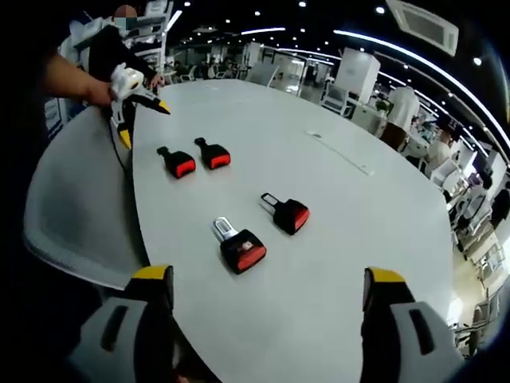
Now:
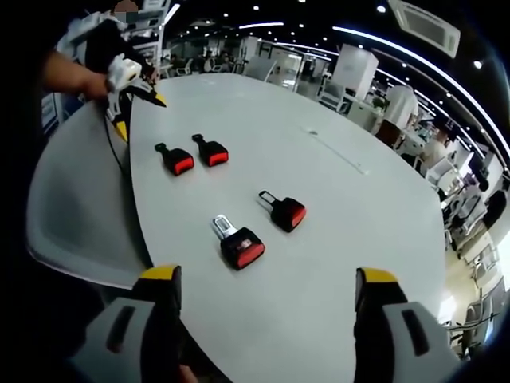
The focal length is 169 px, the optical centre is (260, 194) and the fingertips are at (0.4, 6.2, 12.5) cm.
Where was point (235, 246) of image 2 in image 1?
[235, 249]
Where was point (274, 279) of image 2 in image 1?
[277, 283]
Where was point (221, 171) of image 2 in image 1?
[222, 174]
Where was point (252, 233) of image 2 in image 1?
[253, 235]
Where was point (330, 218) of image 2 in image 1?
[334, 219]
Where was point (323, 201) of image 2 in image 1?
[327, 202]
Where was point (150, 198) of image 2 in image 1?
[151, 200]
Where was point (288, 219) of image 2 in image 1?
[291, 221]
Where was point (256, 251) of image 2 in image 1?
[258, 254]
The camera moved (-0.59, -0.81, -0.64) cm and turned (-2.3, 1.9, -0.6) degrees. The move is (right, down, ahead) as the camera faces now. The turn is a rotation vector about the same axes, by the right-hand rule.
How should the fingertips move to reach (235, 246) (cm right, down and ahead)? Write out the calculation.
Same point in image 1: (235, 249)
Lens distortion: small
Without the rotation = (235, 249) rotated by (2.3, -1.9, 0.6) degrees = (229, 242)
Parallax in x = 229 - 235 = -6 px, too small to triangulate
Estimated depth: about 21.2 cm
Right of the camera: about -3.4 cm
Down from the camera: about 6.9 cm
Offset = (right, down, depth) - fingertips = (-3.4, 6.9, 21.2) - (0.4, 6.2, 12.5) = (-3.8, 0.7, 8.7) cm
Would closing now pinch that exact spot? no
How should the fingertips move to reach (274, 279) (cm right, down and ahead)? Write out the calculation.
Same point in image 1: (277, 283)
Lens distortion: small
Without the rotation = (277, 283) rotated by (2.3, -1.9, 0.6) degrees = (270, 274)
Parallax in y = 274 - 279 = -5 px, too small to triangulate
Estimated depth: about 21.5 cm
Right of the camera: about 1.9 cm
Down from the camera: about 11.9 cm
Offset = (right, down, depth) - fingertips = (1.9, 11.9, 21.5) - (0.4, 6.2, 12.5) = (1.5, 5.7, 9.0) cm
Would closing now pinch that exact spot? no
